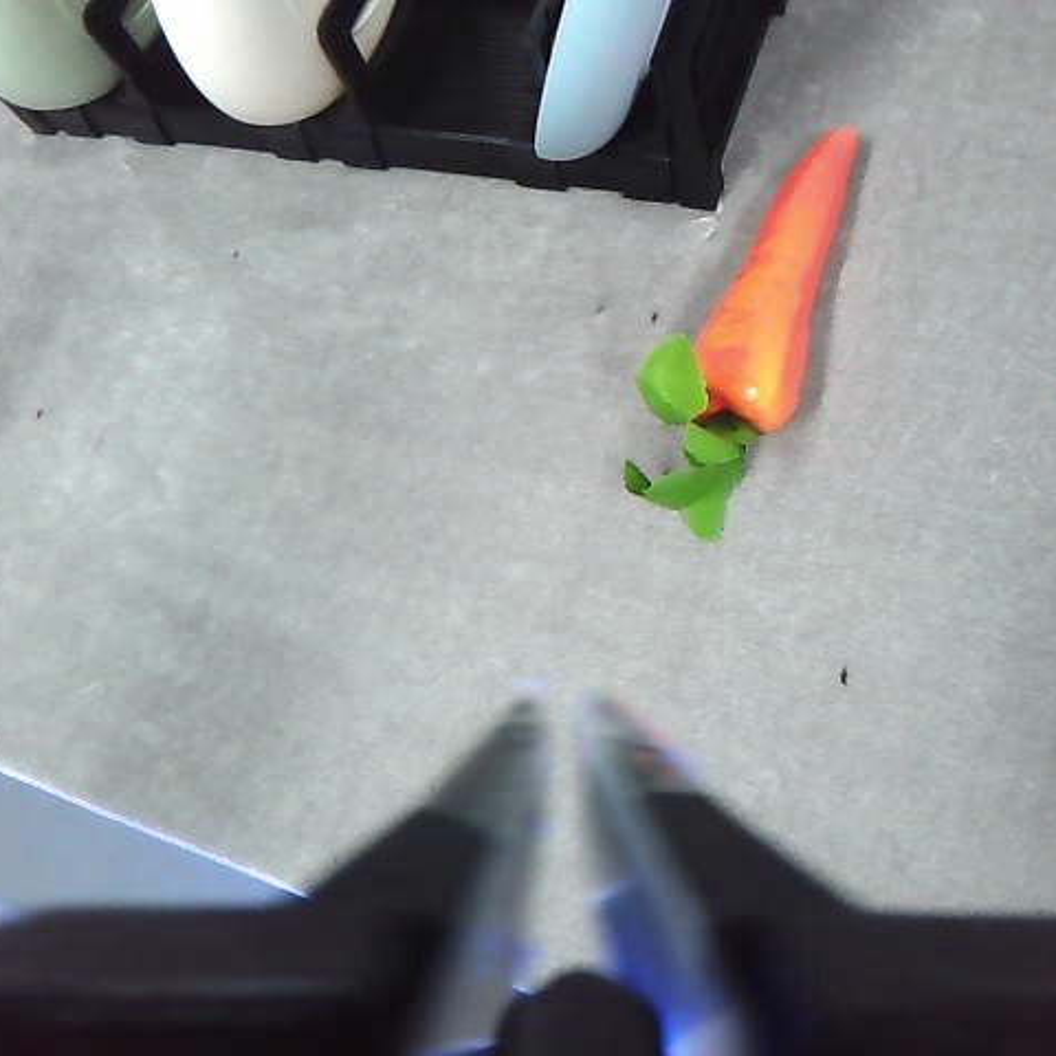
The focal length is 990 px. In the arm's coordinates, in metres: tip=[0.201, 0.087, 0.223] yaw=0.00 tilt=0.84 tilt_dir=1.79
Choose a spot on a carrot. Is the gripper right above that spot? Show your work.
Carrot: at (751, 346)
Where the gripper would land: (716, 881)
Error right in the picture ≈ 0.027 m
Error up in the picture ≈ 0.174 m
Picture right, in the arm's axes = (cos(yaw), sin(yaw)) = (cos(0.00), sin(0.00)) = (1.000, 0.000)
Picture up, in the arm's axes = (-sin(yaw), cos(yaw)) = (0.000, 1.000)
Move = error right × picture right + error up × picture up = 0.027 × (1.000, 0.000) + 0.174 × (0.000, 1.000) = (0.027, 0.174) m
New position = tip + move = (0.201, 0.087) + (0.027, 0.174) = (0.228, 0.261) m
Distance to move = √(0.027² + 0.174²) = 0.176 m
Lined up (within 0.02 m)? 0.176 ≥ 0.02, so no
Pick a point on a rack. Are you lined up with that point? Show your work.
Rack: at (443, 100)
Where the gripper would land: (716, 881)
Error right in the picture ≈ -0.104 m
Error up in the picture ≈ 0.344 m
Picture right, in the arm's axes = (cos(yaw), sin(yaw)) = (cos(0.00), sin(0.00)) = (1.000, 0.000)
Picture up, in the arm's axes = (-sin(yaw), cos(yaw)) = (0.000, 1.000)
Move = error right × picture right + error up × picture up = -0.104 × (1.000, 0.000) + 0.344 × (0.000, 1.000) = (-0.104, 0.344) m
New position = tip + move = (0.201, 0.087) + (-0.104, 0.344) = (0.097, 0.431) m
Distance to move = √((-0.104)² + 0.344²) = 0.359 m
Lined up (within 0.02 m)? 0.359 ≥ 0.02, so no
